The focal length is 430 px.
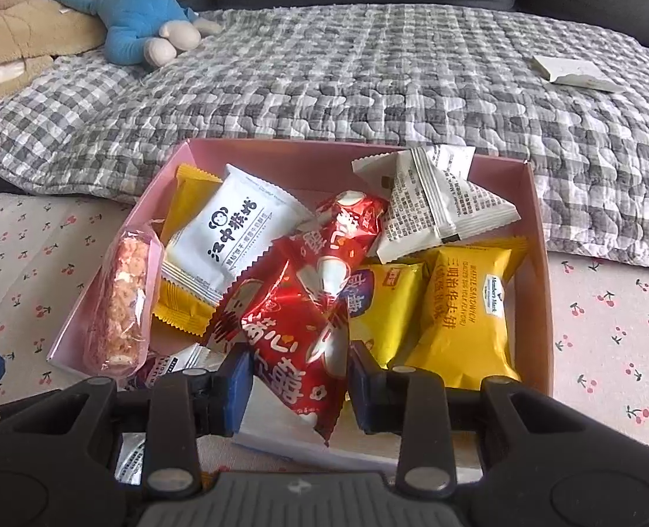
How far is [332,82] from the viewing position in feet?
1.229

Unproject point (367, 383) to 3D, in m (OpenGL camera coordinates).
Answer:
(0.010, -0.029, -0.102)

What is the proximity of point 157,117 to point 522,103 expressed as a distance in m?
0.331

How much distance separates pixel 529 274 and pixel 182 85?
0.381 meters

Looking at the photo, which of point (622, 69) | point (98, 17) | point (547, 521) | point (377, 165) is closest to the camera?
point (547, 521)

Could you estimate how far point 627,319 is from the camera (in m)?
0.248

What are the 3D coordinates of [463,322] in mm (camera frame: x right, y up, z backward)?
(64, -27, -192)

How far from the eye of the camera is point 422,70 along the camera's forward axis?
0.373m

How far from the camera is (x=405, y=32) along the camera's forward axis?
0.507 metres

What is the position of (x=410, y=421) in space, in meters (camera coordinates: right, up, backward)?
(0.016, -0.029, -0.076)

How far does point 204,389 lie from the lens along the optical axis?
0.323ft

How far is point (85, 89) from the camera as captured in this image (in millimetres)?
495

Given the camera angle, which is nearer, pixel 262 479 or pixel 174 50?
pixel 262 479

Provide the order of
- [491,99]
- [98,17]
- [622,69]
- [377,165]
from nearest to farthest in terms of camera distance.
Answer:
[377,165]
[491,99]
[622,69]
[98,17]

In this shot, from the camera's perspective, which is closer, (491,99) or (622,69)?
(491,99)

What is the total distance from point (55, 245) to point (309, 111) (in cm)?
25.7

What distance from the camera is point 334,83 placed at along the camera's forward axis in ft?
1.229

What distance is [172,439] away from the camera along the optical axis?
0.067 metres

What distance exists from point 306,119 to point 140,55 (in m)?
0.379

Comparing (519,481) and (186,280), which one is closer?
(519,481)

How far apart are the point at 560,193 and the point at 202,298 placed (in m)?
0.255

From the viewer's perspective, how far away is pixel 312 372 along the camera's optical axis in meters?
0.122

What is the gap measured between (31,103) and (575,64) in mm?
654
